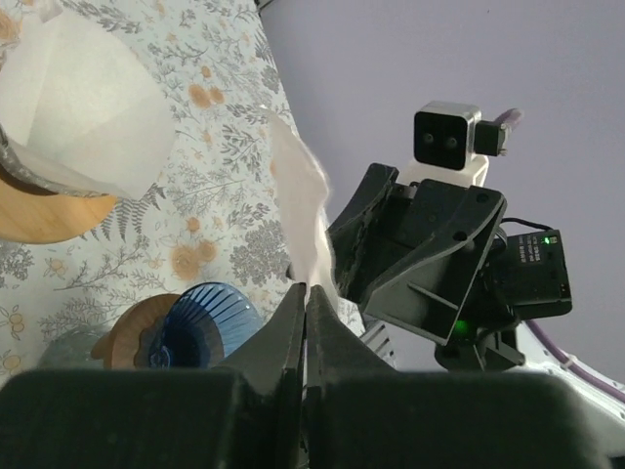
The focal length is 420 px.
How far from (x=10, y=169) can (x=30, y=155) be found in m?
0.071

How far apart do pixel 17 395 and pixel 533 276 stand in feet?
1.109

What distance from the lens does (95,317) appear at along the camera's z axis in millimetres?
420

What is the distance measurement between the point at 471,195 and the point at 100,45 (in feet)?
0.798

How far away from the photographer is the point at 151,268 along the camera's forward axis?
487mm

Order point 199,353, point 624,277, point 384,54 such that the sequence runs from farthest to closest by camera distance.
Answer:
point 384,54 > point 624,277 > point 199,353

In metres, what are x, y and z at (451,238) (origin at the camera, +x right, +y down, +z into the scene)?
(0.079, 0.003, 0.238)

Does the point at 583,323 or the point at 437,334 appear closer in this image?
the point at 437,334

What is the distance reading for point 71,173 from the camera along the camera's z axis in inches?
8.30

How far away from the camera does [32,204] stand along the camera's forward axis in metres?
0.264

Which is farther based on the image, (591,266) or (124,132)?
(591,266)

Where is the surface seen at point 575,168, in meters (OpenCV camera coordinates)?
(0.424, -0.106, 0.669)

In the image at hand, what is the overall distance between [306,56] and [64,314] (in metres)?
0.686

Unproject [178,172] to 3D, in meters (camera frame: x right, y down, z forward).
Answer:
(-0.179, -0.082, 0.560)

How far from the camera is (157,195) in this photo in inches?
20.54

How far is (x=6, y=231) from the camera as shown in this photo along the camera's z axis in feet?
0.817

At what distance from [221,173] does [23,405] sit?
615 millimetres

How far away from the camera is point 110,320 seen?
1.417 feet

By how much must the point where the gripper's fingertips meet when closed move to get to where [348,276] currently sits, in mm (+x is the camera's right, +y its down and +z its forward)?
(25, 7, 128)

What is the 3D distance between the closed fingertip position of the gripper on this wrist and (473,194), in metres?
0.154

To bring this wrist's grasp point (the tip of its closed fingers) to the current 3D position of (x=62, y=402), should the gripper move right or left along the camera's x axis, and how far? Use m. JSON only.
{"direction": "left", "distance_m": 0.017}

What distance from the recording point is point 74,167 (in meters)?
0.274

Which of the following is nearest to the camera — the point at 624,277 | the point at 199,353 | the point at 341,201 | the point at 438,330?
the point at 438,330

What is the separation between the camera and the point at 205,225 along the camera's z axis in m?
0.575

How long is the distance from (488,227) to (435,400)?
0.779 ft

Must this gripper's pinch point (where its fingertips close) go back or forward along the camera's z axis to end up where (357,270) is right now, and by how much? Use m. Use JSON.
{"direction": "forward", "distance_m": 0.136}
